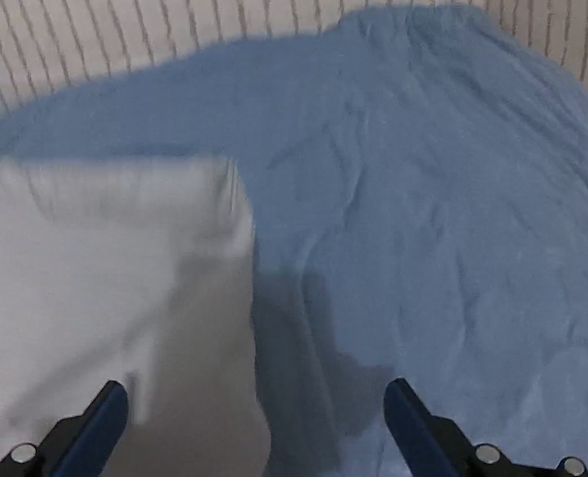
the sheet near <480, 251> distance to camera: 12.3 in
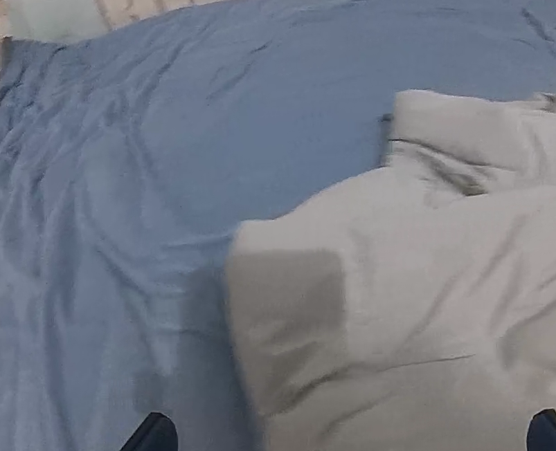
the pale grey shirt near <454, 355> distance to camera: 7.1 in
